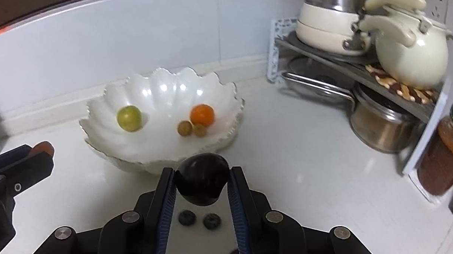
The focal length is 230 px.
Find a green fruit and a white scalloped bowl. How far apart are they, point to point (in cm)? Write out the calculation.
Green fruit: pixel (128, 116), depth ≈ 40.4 cm
White scalloped bowl: pixel (166, 96), depth ≈ 49.5 cm
Offset in the image plane ≈ 6.9 cm
Depth offset = 49.5 - 40.4 = 9.1 cm
Straight-line distance = sqrt(offset in the image plane^2 + depth offset^2) = sqrt(6.9^2 + 9.1^2) = 11.4 cm
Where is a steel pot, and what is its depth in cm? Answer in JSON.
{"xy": [381, 123], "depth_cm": 31.4}
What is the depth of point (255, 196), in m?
0.090
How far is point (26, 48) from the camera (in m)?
0.379
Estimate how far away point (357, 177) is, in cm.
30.0
